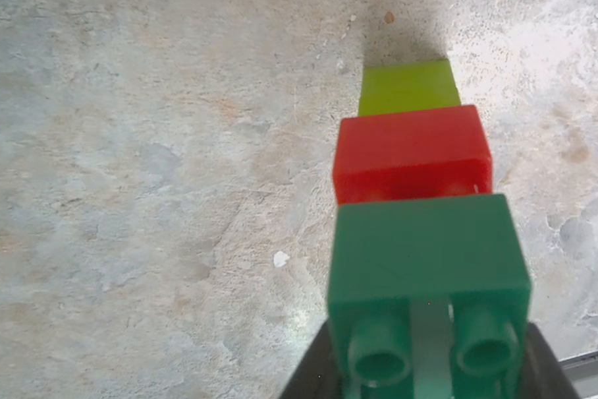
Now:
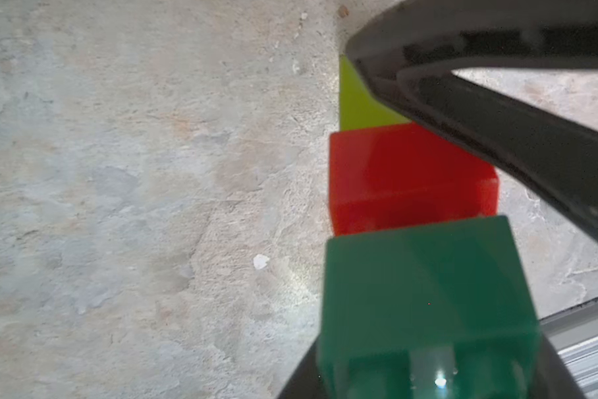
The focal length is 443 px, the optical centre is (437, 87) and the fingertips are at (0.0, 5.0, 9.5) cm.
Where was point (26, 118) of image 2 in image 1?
[92, 87]
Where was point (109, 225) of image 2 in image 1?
[146, 203]
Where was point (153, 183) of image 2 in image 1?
[193, 165]
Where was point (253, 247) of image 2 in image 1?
[275, 243]
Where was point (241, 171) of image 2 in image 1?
[275, 162]
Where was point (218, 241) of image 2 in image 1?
[244, 232]
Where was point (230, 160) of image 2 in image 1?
[266, 151]
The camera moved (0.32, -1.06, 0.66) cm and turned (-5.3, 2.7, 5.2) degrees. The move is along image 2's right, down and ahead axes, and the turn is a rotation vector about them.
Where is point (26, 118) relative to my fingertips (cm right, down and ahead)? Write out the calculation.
Match in image 1: (92, 87)
Lens distortion: small
Without the rotation = (92, 87) rotated by (5.3, -2.7, -5.2) degrees = (56, 79)
Shift in y = 79 − 118 = -39 px
Pixels from centre = 79 − 87 = -8 px
Depth = (focal length × move down − pixels from centre × move ahead) ÷ shift = (443 × (-1.06) − (-8) × 0.66) ÷ (-39) = (-469.58 − (-5.28)) ÷ (-39) = -464.3 ÷ (-39) = 11.9 cm
Right of the camera = (x − centre x) × depth ÷ focal length = (26 − 437) × 11.9 ÷ 443 = -11.0 cm
Down from the camera = (y − centre y) × depth ÷ focal length = (118 − 87) × 11.9 ÷ 443 = 0.8 cm
Offset = (right, down, depth) − fingertips = (-11.0, 0.8, 11.9) − (0.0, 5.0, 9.5) = (-11.0, -4.2, 2.4) cm
Between the fingers? no
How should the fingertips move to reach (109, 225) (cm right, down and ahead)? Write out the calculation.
Match in image 1: (146, 203)
Lens distortion: small
Without the rotation = (146, 203) rotated by (5.3, -2.7, -5.2) degrees = (132, 190)
Shift in y = 190 − 225 = -35 px
Pixels from centre = 190 − 87 = 103 px
Depth = (focal length × move down − pixels from centre × move ahead) ÷ shift = (443 × (-1.06) − 103 × 0.66) ÷ (-35) = (-469.58 − 67.98) ÷ (-35) = -537.56 ÷ (-35) = 15.4 cm
Right of the camera ≈ -11.4 cm
Down from the camera ≈ 4.5 cm
Offset = (right, down, depth) − fingertips = (-11.4, 4.5, 15.4) − (0.0, 5.0, 9.5) = (-11.4, -0.5, 5.9) cm
Between the fingers? no
